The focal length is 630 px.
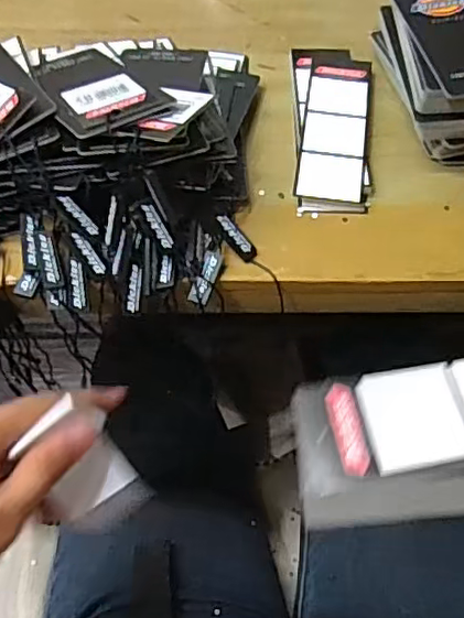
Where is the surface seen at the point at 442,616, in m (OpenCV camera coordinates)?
(0.141, 0.206, 0.403)

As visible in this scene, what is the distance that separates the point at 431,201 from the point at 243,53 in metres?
0.16

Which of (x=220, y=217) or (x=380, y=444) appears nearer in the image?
(x=380, y=444)

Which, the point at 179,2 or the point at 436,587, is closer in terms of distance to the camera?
the point at 436,587

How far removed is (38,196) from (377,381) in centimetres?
18.7

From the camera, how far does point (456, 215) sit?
0.34 m

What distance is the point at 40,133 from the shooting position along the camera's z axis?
12.23 inches

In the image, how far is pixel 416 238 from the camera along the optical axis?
0.33 meters

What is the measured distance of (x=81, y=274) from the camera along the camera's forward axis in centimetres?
31.7

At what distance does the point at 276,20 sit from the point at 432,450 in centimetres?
34.3

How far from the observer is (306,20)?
1.446 feet

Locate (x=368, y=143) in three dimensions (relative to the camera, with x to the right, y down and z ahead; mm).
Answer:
(80, -95, 367)

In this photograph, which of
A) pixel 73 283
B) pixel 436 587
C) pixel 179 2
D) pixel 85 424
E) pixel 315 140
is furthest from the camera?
pixel 179 2

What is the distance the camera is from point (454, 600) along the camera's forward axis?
0.41 m

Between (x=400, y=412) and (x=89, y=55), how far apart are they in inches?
10.92

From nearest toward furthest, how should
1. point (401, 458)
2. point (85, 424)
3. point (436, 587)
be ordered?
1. point (401, 458)
2. point (85, 424)
3. point (436, 587)

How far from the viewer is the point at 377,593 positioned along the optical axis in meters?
0.41

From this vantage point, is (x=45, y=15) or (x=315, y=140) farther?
(x=45, y=15)

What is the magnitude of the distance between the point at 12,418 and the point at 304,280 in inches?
5.91

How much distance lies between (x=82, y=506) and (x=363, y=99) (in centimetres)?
27.6

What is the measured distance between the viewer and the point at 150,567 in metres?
0.41

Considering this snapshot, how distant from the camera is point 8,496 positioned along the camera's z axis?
24.6 cm

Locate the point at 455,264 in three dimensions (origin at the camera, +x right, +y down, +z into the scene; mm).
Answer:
(117, -23, 323)
